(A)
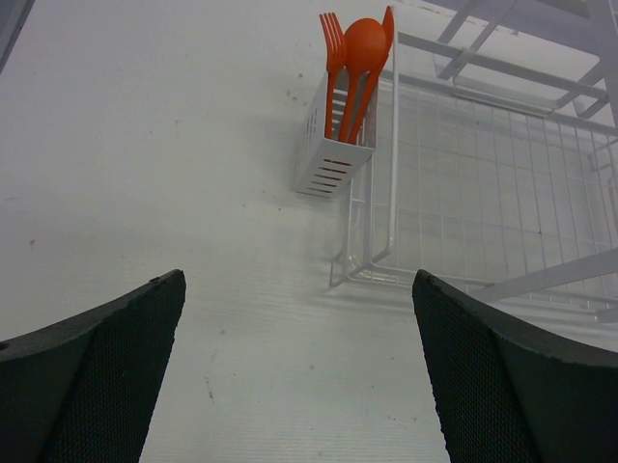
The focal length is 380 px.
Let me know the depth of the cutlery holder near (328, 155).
The cutlery holder near (328, 155) sits about 33.6 cm away.
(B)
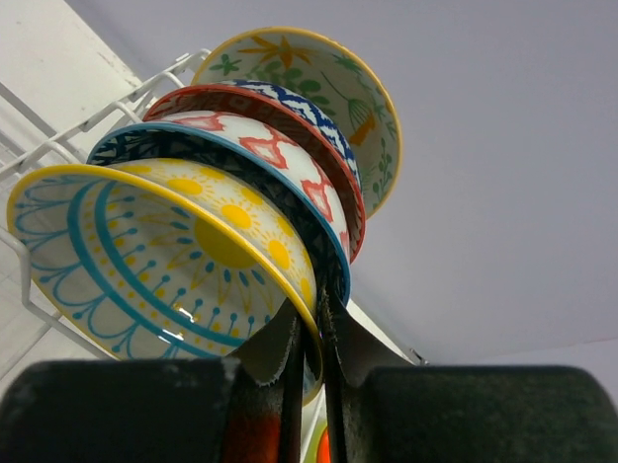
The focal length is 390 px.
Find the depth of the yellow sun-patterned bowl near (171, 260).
Roughly 18.1 cm from the viewpoint.
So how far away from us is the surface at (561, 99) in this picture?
39.9 cm from the camera.
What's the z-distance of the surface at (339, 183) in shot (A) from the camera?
Its depth is about 38.7 cm.
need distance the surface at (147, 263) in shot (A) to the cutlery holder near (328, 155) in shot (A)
Around 20.1 cm.
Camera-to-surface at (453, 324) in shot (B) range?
About 68.4 cm from the camera.
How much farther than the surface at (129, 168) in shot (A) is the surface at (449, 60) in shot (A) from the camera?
Around 15.9 cm deeper.
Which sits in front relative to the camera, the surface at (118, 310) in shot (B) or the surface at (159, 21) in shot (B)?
The surface at (118, 310) in shot (B), I think.
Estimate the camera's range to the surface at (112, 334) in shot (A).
It's roughly 10.1 cm from the lens.
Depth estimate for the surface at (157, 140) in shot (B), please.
Maybe 13.1 cm.
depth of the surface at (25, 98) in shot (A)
Around 38.0 cm.
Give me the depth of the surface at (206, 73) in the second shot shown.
Around 19.5 cm.
